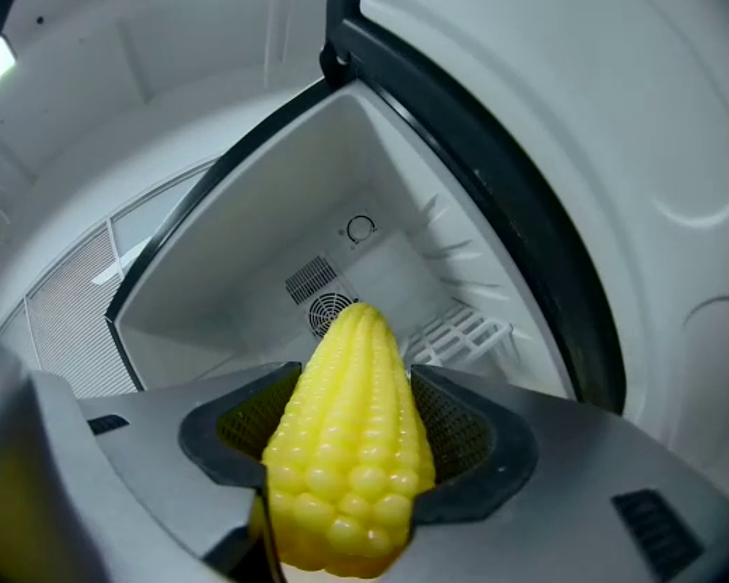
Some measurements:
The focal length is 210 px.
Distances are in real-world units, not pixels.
Operator: Give an estimate of the distance between the spot at pixel (421, 160) and the spot at pixel (199, 345). Tell me briefly.
Robot: That's roughly 36.8 centimeters.
Operator: How do the spot at pixel (264, 139) and the spot at pixel (212, 327) compare, which is closer to the camera? Tell me briefly.
Robot: the spot at pixel (264, 139)
Operator: the spot at pixel (171, 247) further than 7 centimeters from cam
Return a boolean.
Robot: True
Operator: Where along the depth axis is the spot at pixel (421, 160), counting from the camera? Tell me briefly.
Robot: Estimated at 12.1 centimeters.
